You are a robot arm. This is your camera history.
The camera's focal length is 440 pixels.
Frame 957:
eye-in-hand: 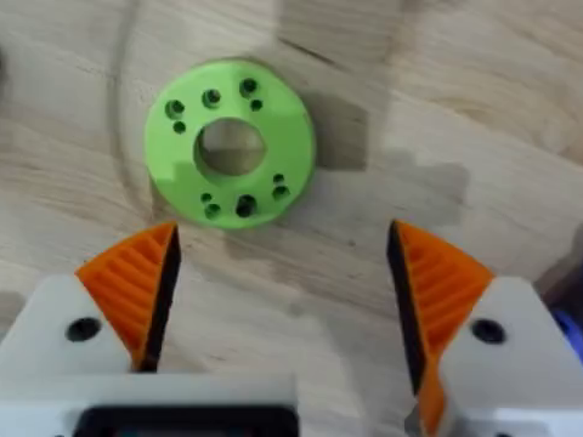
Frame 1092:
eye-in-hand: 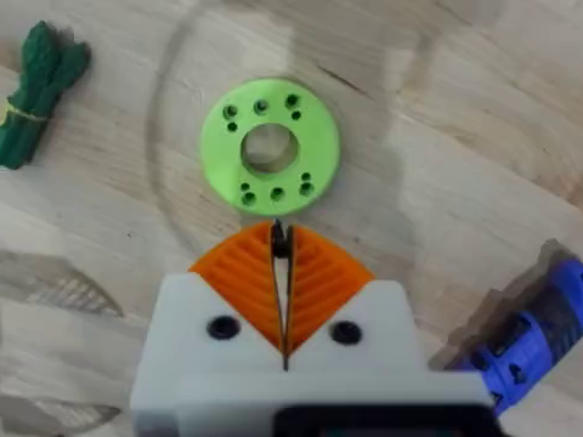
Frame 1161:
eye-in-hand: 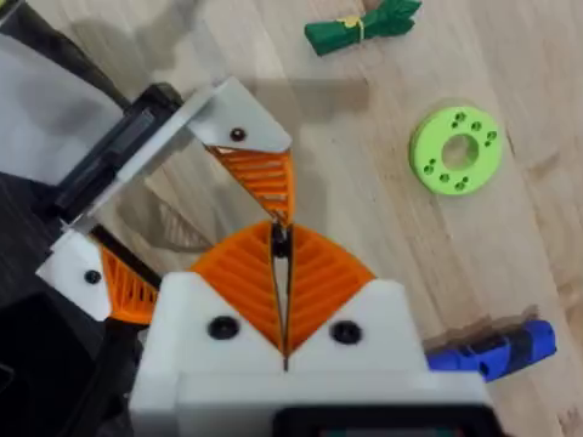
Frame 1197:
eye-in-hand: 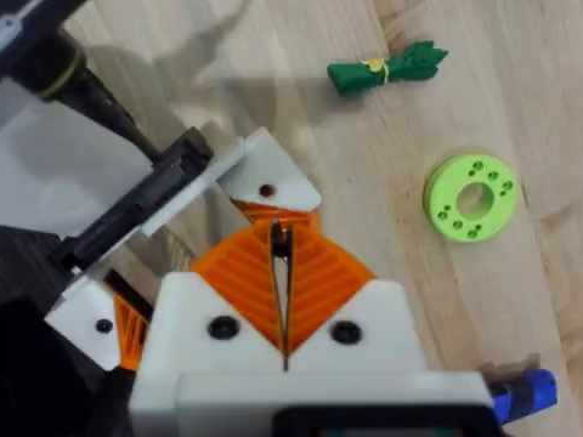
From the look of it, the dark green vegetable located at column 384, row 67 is 39.2 centimeters from the camera.
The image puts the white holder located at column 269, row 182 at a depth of 24.9 centimeters.
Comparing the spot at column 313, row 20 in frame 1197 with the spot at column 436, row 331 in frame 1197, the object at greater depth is the spot at column 436, row 331 in frame 1197.
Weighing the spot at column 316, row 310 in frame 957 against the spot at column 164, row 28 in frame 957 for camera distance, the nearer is the spot at column 164, row 28 in frame 957.
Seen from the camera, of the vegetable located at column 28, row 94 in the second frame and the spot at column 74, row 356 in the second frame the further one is the spot at column 74, row 356 in the second frame.
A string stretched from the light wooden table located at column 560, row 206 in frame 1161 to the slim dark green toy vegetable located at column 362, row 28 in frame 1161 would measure 29.1 centimeters.
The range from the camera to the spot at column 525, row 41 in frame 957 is 22.8 centimeters.
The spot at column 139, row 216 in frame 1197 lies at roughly 23.1 centimeters from the camera.
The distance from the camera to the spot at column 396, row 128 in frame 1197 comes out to 43.0 centimeters.
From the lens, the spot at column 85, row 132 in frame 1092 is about 28.8 centimeters away.
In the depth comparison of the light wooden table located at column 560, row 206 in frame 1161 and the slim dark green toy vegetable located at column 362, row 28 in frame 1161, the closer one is the slim dark green toy vegetable.
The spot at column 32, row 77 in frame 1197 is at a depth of 12.1 centimeters.
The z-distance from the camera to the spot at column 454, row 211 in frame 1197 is 43.8 centimeters.
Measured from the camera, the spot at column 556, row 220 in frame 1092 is 32.6 centimeters away.
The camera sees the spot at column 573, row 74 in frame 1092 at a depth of 28.7 centimeters.
